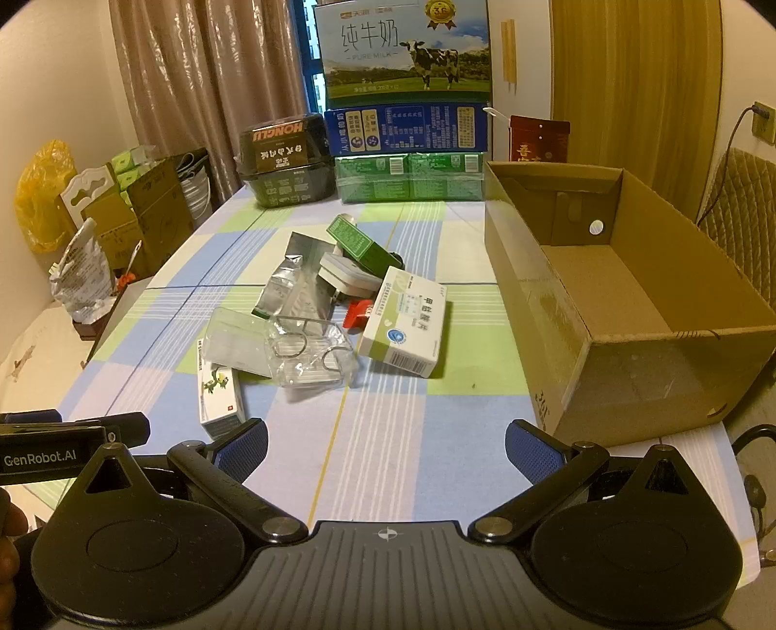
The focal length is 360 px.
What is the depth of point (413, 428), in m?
0.30
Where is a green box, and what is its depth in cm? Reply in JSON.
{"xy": [362, 245], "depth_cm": 42.1}
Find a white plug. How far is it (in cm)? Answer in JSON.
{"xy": [347, 276], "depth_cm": 39.7}
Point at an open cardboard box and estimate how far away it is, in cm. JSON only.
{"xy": [606, 310], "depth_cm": 37.9}
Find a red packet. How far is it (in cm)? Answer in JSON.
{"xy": [358, 313], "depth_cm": 39.3}
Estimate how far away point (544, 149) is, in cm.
49.8
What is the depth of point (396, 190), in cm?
61.9
